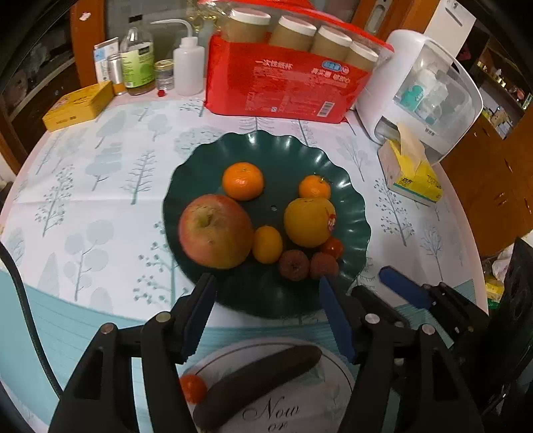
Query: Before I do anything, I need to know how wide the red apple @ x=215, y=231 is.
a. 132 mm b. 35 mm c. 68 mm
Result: c. 68 mm
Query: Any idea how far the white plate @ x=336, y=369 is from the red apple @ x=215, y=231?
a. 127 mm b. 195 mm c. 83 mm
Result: b. 195 mm
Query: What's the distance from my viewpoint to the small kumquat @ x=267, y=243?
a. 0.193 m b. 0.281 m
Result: a. 0.193 m
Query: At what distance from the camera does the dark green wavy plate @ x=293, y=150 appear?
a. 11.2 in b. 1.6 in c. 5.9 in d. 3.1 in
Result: a. 11.2 in
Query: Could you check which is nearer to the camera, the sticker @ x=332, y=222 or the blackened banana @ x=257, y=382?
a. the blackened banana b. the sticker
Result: a. the blackened banana
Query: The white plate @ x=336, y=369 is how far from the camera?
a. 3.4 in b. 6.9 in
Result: b. 6.9 in
